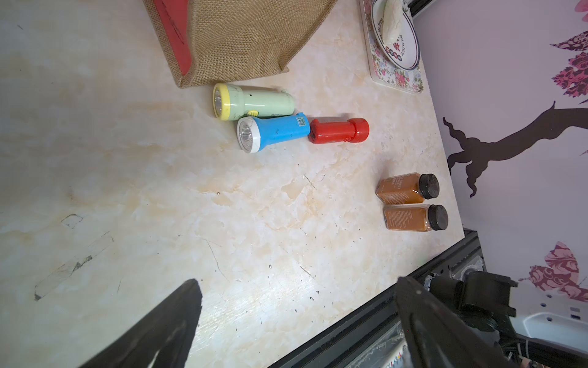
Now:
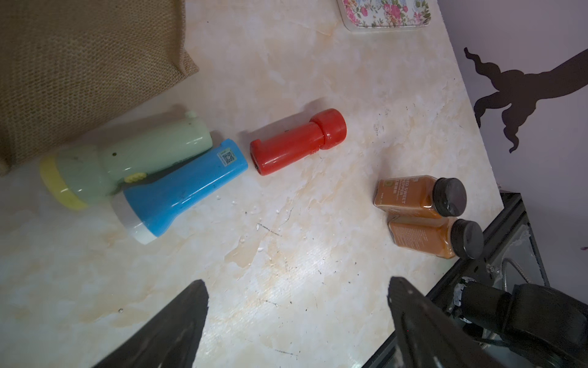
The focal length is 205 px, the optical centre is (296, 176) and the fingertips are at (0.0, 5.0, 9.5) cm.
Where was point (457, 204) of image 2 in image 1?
[432, 190]
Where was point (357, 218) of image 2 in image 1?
[364, 199]
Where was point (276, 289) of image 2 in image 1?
[307, 223]
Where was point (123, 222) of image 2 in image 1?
[241, 136]
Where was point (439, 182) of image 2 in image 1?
[422, 176]
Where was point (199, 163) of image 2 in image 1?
[287, 119]
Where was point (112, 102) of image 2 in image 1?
[247, 70]
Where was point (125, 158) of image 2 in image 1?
[254, 99]
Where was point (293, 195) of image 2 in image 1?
[327, 166]
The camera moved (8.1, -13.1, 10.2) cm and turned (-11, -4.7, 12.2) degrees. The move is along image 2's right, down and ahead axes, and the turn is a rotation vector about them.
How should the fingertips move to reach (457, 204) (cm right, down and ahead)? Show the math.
Same point in image 1: (432, 190)
Lens distortion: small
With the camera's turn undone = (432, 190) rotated by (11, 4.7, -12.2) degrees = (456, 117)
Parallax in y = 117 - 204 = -87 px
Pixels from centre = 117 - 176 = -59 px
Depth = (focal length * move down - pixels from centre * move ahead) / parallax = (205 * (-13.1) - (-59) * 10.2) / (-87) = (-2685.5 - (-601.8)) / (-87) = -2083.7 / (-87) = 24.0 cm
Right of the camera ~ 18.9 cm
Down from the camera ~ 3.1 cm
From the fingertips = (right, down, depth) - fingertips = (18.9, 3.1, 24.0) - (0.0, 5.0, 9.5) = (18.9, -1.9, 14.5) cm
Is that point where the fingertips would close? no
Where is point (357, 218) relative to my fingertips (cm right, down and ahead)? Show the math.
Same point in image 1: (364, 199)
Lens distortion: small
With the camera's turn undone = (364, 199) rotated by (11, 4.7, -12.2) degrees = (383, 143)
Parallax in y = 143 - 218 = -75 px
Pixels from centre = 143 - 176 = -33 px
Depth = (focal length * move down - pixels from centre * move ahead) / parallax = (205 * (-13.1) - (-33) * 10.2) / (-75) = (-2685.5 - (-336.6)) / (-75) = -2348.9 / (-75) = 31.3 cm
Right of the camera ~ 9.4 cm
Down from the camera ~ 6.0 cm
From the fingertips = (right, down, depth) - fingertips = (9.4, 6.0, 31.3) - (0.0, 5.0, 9.5) = (9.4, 1.0, 21.8) cm
Is that point where the fingertips would close? no
